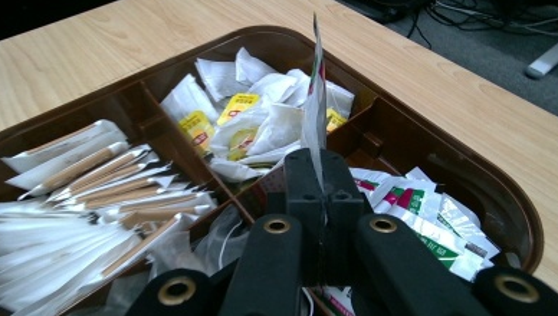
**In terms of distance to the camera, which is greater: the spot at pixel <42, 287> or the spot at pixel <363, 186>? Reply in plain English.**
The spot at pixel <363, 186> is further.

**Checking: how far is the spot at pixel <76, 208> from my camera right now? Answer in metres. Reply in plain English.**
I'd say 0.186 meters.

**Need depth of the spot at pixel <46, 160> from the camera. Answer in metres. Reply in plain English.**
Depth: 0.206 meters.

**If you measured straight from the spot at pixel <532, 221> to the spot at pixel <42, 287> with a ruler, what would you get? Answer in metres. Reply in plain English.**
Close to 0.247 meters.

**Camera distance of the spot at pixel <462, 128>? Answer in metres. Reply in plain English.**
It's about 0.278 meters away.

